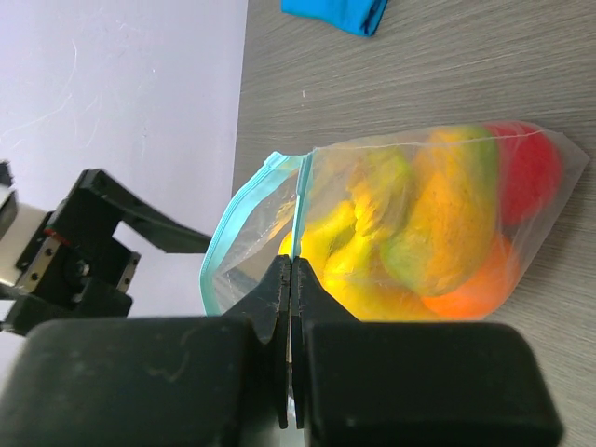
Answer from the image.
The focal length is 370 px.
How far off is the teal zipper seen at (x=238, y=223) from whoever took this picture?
Approx. 22 centimeters
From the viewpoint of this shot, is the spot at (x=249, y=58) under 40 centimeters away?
No
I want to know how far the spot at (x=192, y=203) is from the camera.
Approx. 82 centimeters
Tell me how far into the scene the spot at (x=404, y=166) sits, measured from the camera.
Approx. 20 centimeters
